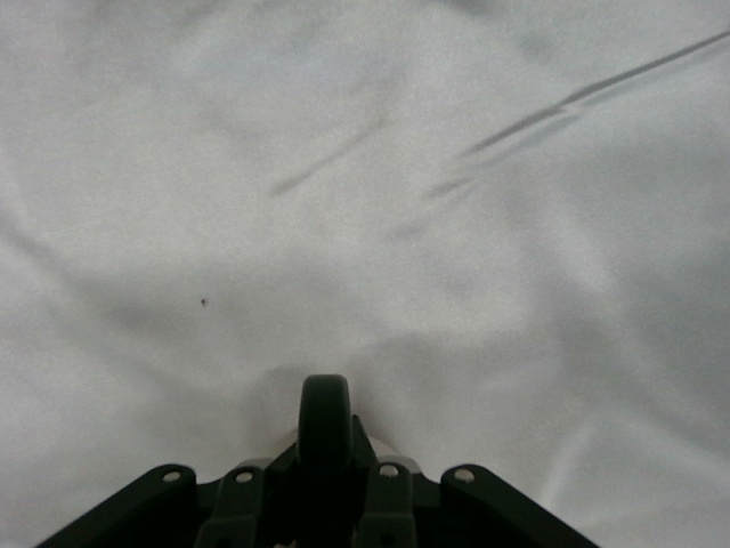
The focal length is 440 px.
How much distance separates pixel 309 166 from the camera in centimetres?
19.1

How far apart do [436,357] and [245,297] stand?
0.090 meters

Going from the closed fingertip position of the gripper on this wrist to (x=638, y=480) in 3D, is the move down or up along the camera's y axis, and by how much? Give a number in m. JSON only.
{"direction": "down", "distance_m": 0.036}

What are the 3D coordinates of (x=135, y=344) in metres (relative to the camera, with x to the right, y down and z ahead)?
(-0.108, 0.032, 0.204)

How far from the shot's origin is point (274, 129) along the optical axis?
0.622ft

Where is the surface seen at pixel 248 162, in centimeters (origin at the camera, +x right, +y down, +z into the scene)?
(-5.2, -4.9, 19.2)

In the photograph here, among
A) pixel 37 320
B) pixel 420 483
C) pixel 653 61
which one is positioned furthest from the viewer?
pixel 37 320

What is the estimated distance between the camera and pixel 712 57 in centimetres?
18.0

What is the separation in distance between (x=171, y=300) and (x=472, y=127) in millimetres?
154

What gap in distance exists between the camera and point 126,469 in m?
0.212

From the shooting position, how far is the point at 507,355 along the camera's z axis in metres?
0.199

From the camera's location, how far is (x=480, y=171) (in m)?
0.189

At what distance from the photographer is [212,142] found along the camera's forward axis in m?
0.191

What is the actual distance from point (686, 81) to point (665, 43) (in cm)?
1.8

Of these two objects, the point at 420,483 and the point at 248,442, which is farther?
the point at 248,442

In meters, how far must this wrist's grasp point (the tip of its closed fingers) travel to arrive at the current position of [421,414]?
0.054

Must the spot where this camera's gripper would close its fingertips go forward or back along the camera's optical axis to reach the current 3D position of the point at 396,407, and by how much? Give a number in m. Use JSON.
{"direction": "forward", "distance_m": 0.040}

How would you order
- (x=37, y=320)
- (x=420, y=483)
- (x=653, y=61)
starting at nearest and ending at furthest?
1. (x=420, y=483)
2. (x=653, y=61)
3. (x=37, y=320)

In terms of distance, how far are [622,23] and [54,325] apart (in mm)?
282

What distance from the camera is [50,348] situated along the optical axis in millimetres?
205

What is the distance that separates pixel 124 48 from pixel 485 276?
7.25 inches

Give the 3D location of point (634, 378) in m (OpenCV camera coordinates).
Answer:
(0.121, 0.047, 0.199)

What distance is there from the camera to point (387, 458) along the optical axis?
12.7 cm

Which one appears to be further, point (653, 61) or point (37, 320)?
point (37, 320)

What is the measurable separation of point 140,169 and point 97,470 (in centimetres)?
14.7

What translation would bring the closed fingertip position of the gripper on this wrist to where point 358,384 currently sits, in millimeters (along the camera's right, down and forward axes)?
(7, -10, 39)
